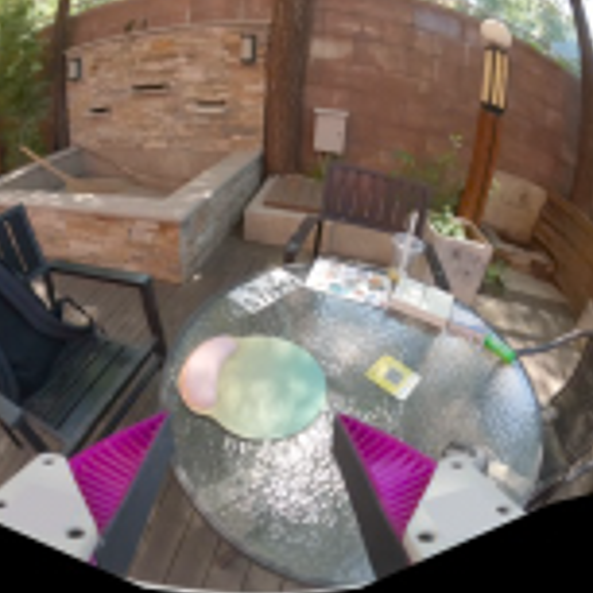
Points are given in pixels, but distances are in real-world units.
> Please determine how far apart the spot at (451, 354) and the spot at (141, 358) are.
2.8 feet
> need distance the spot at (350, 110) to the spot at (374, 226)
7.3 feet
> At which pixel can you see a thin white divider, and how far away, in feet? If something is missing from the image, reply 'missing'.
missing
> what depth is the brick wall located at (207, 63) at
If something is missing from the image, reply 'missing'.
8.9 feet
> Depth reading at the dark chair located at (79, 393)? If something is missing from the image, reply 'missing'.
2.6 feet
